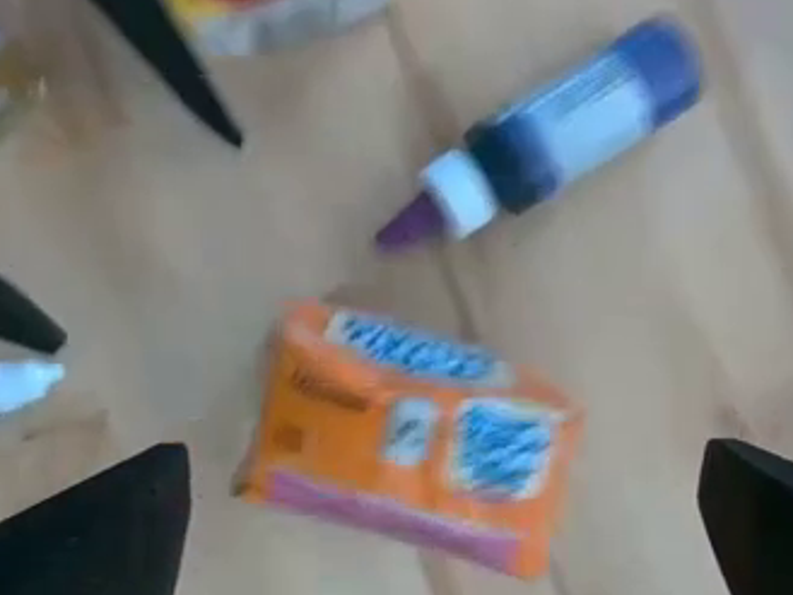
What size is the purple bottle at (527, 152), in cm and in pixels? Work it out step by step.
Actual size ≈ 12.1 cm
Edge pixels: (380, 244), (693, 49)
Apparent size = √((693 - 380)² + (244 - 49)²) = 369 px
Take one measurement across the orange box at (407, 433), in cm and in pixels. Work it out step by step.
Actual size ≈ 6.5 cm
Edge pixels: (265, 394), (565, 478)
Apparent size = √((565 - 265)² + (478 - 394)²) = 312 px
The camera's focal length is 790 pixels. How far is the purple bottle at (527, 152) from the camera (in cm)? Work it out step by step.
Distance from the camera = focal length × actual size / apparent size = 790 × 12.1 / 369 = 25.9 cm
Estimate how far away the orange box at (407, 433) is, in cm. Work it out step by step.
Distance from the camera = focal length × actual size / apparent size = 790 × 6.5 / 312 = 16.5 cm
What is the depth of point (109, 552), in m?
0.083
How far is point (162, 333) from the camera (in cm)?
28.1
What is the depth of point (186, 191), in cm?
28.1
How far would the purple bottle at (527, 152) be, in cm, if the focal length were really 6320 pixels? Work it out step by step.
Distance from the camera = focal length × actual size / apparent size = 6320 × 12.1 / 369 = 207.2 cm
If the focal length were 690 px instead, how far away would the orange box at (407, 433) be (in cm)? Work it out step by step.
Distance from the camera = focal length × actual size / apparent size = 690 × 6.5 / 312 = 14.4 cm
